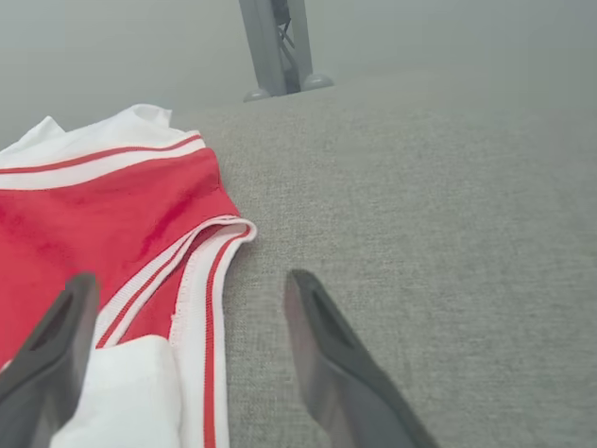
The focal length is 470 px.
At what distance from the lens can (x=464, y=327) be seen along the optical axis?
0.16 m

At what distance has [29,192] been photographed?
229 millimetres

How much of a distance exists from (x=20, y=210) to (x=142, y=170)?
71mm

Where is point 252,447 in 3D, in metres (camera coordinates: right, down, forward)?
(-0.014, 0.068, 0.139)

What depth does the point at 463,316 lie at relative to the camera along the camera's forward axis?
0.17 m

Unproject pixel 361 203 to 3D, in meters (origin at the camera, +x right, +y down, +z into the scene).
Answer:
(0.026, -0.009, 0.216)

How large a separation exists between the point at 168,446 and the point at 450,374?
8.7cm

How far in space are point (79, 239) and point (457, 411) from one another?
0.17m

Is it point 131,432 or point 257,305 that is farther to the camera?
point 257,305

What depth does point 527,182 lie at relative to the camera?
0.21 meters

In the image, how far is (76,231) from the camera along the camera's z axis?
0.21 meters

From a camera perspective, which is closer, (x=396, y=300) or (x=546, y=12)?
(x=396, y=300)

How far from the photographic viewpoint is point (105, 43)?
56.1 centimetres

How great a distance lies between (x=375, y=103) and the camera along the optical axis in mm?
286

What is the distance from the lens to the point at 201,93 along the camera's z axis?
613 mm

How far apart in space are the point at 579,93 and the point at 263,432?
224mm

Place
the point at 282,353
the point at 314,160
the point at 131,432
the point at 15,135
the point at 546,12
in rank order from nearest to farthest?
the point at 131,432 → the point at 282,353 → the point at 314,160 → the point at 546,12 → the point at 15,135

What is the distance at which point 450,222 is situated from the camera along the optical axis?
201 mm

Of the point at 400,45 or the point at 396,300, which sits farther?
the point at 400,45

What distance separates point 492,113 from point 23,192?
246 mm

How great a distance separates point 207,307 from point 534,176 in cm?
14.4

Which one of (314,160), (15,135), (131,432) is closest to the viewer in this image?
(131,432)

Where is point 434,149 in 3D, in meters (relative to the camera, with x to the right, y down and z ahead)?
(0.062, -0.034, 0.241)
